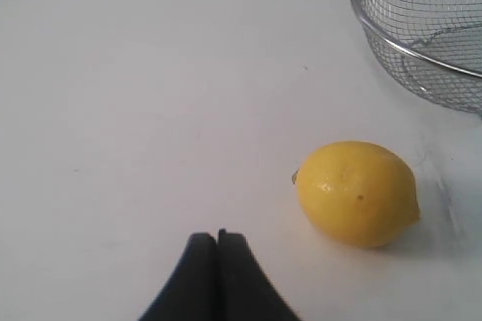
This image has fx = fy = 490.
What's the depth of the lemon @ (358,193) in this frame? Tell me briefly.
The lemon @ (358,193) lies at roughly 24cm from the camera.

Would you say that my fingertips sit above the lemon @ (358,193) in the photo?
No.

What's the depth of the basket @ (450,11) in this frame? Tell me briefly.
The basket @ (450,11) lies at roughly 44cm from the camera.

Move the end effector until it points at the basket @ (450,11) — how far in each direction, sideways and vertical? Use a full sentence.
In the plane at right angles to the fingers, the tool must move to align with the basket @ (450,11) by 21cm right and 2cm up.

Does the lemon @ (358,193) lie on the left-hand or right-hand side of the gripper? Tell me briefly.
Measured against the claw, the lemon @ (358,193) lies right.

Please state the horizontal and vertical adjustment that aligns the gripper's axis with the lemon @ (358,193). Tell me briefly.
Move the gripper 7cm right and 4cm down.

